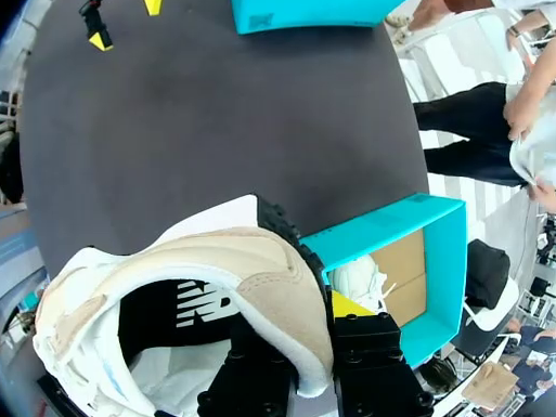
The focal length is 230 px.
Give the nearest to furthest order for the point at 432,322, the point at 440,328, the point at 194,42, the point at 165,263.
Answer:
the point at 165,263 → the point at 194,42 → the point at 440,328 → the point at 432,322

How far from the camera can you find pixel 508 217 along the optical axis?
5.429 feet

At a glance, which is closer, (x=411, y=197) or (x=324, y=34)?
(x=324, y=34)

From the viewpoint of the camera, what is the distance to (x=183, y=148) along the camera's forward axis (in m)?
0.362

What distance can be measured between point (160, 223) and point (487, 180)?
1.003 metres

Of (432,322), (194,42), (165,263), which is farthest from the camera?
(432,322)

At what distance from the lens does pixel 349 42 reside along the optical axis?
36.6 centimetres

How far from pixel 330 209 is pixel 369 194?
0.290 feet

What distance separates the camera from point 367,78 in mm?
386

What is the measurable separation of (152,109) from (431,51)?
4.111ft

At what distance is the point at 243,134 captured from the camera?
37.4cm

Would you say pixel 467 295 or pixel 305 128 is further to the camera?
pixel 467 295

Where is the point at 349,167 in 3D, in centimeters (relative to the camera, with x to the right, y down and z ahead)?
(13.4, -7.9, 41.1)

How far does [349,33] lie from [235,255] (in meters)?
0.504

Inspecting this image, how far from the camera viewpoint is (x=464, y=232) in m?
0.323

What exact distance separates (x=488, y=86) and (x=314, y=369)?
828mm

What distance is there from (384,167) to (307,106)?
0.197 m

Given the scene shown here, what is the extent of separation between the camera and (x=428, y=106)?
2.321ft

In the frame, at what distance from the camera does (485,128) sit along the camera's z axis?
44.4 cm

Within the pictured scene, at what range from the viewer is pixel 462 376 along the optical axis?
5.176 ft

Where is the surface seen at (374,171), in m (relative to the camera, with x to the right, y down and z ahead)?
(0.190, -0.074, 0.420)

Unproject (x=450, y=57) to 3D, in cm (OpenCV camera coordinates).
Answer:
(91.8, -87.1, 79.2)
